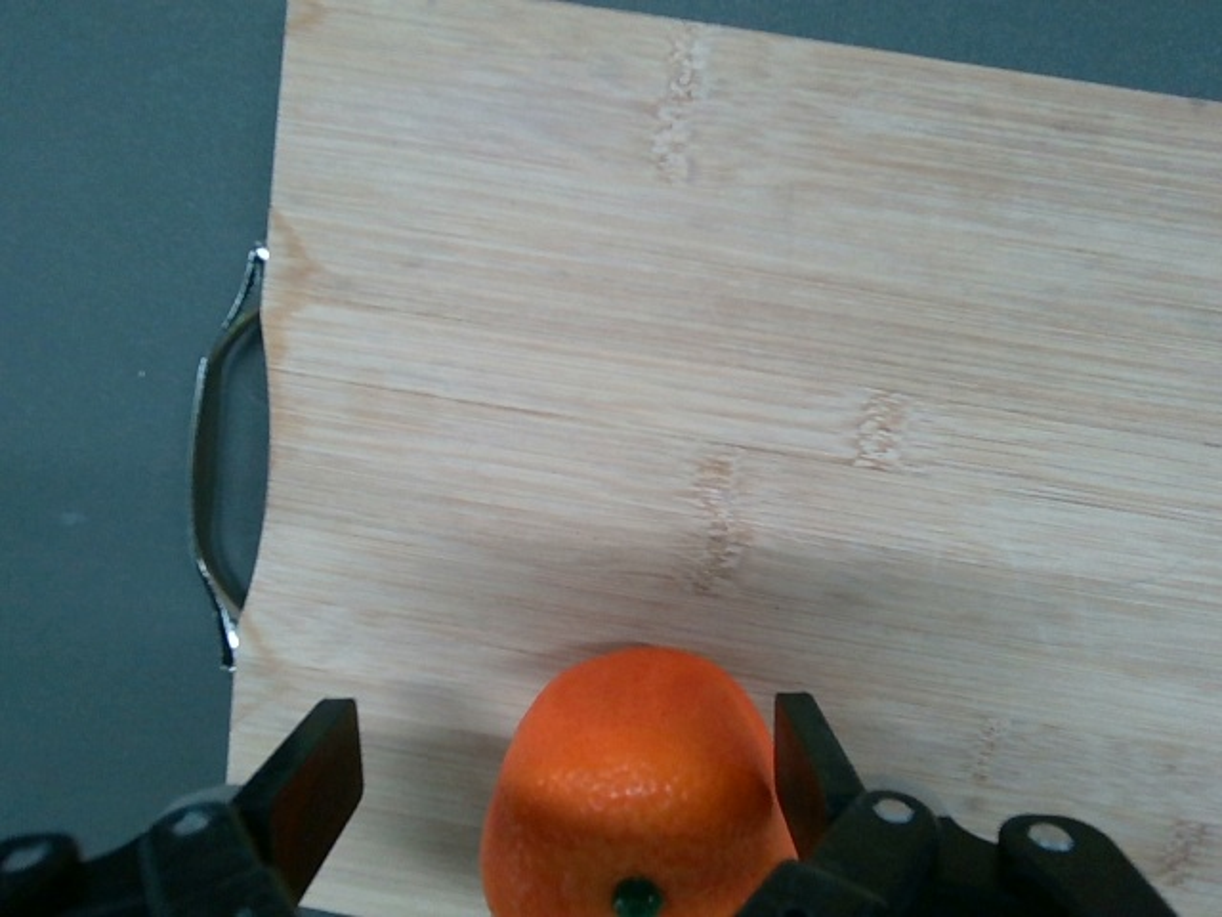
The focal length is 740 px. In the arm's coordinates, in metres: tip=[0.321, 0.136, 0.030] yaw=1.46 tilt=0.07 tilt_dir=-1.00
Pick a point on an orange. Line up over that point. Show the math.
Orange: at (638, 786)
Where the gripper would land: (570, 746)
Offset right in the image ~ 0.016 m
Offset up in the image ~ 0.003 m
Image right, in the arm's axes = (cos(yaw), sin(yaw)) = (cos(1.46), sin(1.46)) = (0.111, 0.994)
Image up, in the arm's axes = (-sin(yaw), cos(yaw)) = (-0.994, 0.111)
Move = offset right * image right + offset up * image up = 0.016 * (0.111, 0.994) + 0.003 * (-0.994, 0.111) = (-0.001, 0.016) m
New position = tip + move = (0.321, 0.136) + (-0.001, 0.016) = (0.320, 0.152) m
Length of the move = sqrt((-0.001)**2 + 0.016**2) = 0.016 m
Lined up before the move (within 0.02 m)? 0.016 < 0.02, so yes
